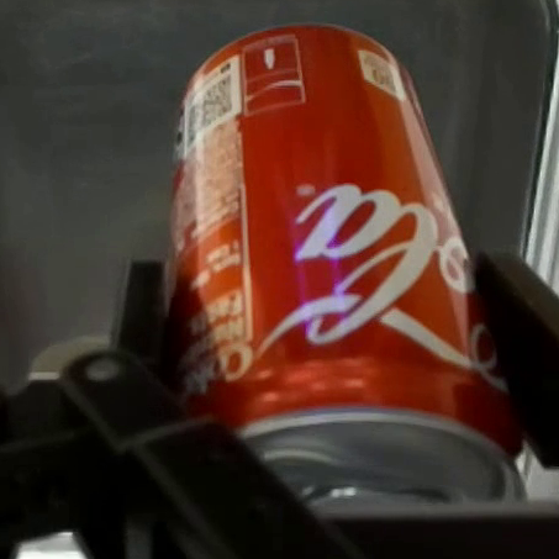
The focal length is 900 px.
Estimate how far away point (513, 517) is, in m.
0.096
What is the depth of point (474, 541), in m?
0.092
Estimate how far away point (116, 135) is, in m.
0.638
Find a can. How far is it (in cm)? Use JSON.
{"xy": [315, 146], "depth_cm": 14.5}
